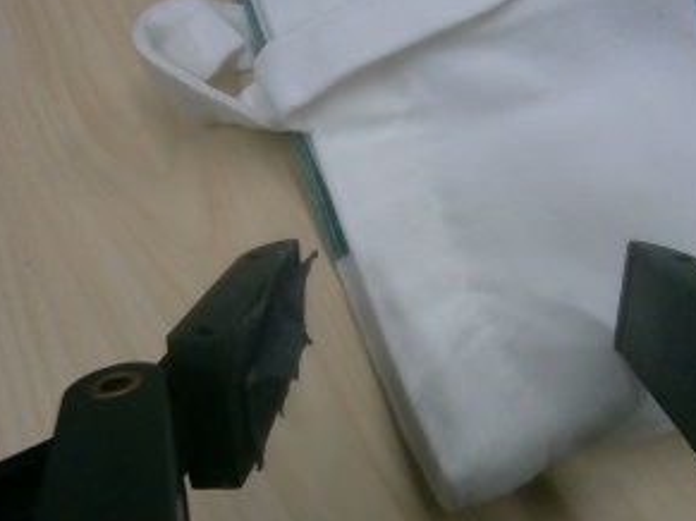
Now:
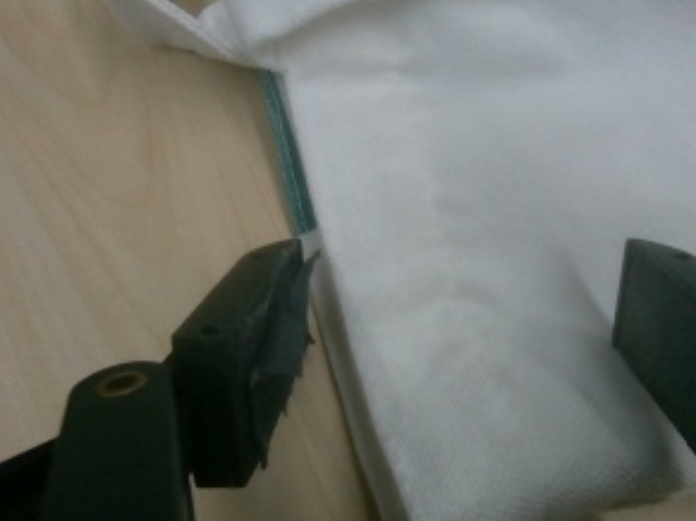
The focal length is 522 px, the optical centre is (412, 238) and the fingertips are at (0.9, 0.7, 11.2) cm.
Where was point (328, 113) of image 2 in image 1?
[349, 159]
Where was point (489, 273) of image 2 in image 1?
[494, 268]
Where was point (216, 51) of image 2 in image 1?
[255, 122]
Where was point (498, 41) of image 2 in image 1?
[485, 77]
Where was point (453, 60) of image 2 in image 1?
[448, 99]
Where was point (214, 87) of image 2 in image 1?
[257, 152]
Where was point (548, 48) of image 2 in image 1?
[529, 81]
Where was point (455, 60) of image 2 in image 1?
[450, 99]
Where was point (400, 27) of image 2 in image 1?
[401, 82]
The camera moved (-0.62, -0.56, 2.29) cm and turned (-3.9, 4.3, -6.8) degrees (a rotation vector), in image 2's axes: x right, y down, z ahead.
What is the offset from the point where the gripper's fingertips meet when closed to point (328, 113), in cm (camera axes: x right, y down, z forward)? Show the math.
Same point in image 1: (349, 159)
Lens distortion: small
With the camera's turn undone = (349, 159) rotated by (3.9, -4.3, 6.8) degrees = (320, 112)
Parallax in x = 320 − 328 = -8 px, too small to triangulate
Depth ≈ 10.5 cm
Right of the camera = (x − centre x) × depth / focal length = (328 − 412) × 10.5 / 522 = -1.7 cm
Down from the camera = (y − centre y) × depth / focal length = (113 − 238) × 10.5 / 522 = -2.5 cm
Offset = (right, down, depth) − fingertips = (-1.7, -2.5, 10.5) − (0.9, 0.7, 11.2) = (-2.6, -3.2, -0.7) cm
Between the fingers? no
